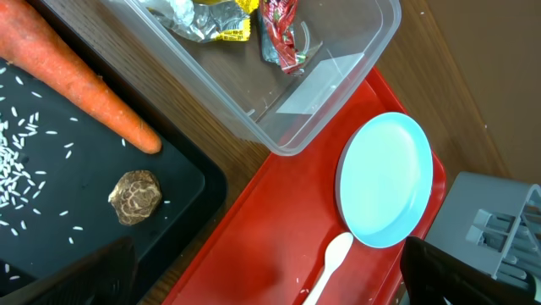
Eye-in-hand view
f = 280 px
The tool-frame vertical offset from the gripper line to the red wrapper @ 276,18 comes out to 7 cm up.
Along the tool axis, the light-blue plate @ 384,173 sits beyond the tool tip by 27 cm.
To aim the arm at the carrot @ 35,49, jog it 15 cm left and 5 cm up.
Depth-wise, along the approach, the black tray @ 38,252 lies in front of the fingers by 9 cm.
For a straight-on approach to the black tray @ 38,252, shift the end effector 18 cm left and 9 cm down.
Relative to my fingers, the light-blue plate @ 384,173 is on my right.
Measured along the approach axis, the fingertips are short of the carrot @ 35,49 by 12 cm.
